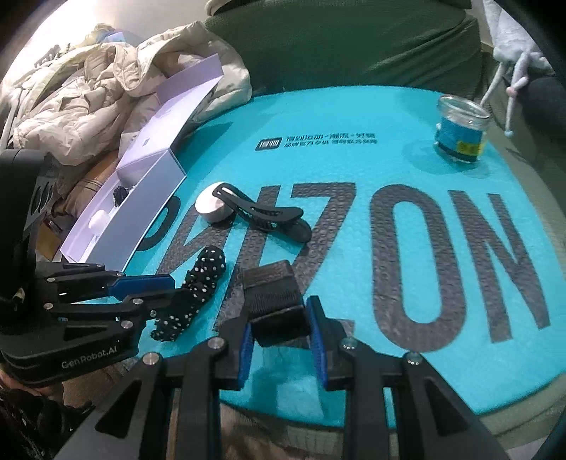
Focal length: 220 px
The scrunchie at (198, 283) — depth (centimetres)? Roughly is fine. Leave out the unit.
16

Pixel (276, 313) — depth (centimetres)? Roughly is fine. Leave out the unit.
10

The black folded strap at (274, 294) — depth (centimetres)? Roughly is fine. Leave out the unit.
10

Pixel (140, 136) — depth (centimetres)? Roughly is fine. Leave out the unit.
37

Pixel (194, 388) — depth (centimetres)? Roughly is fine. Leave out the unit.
5

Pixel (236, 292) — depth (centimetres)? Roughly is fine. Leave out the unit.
19

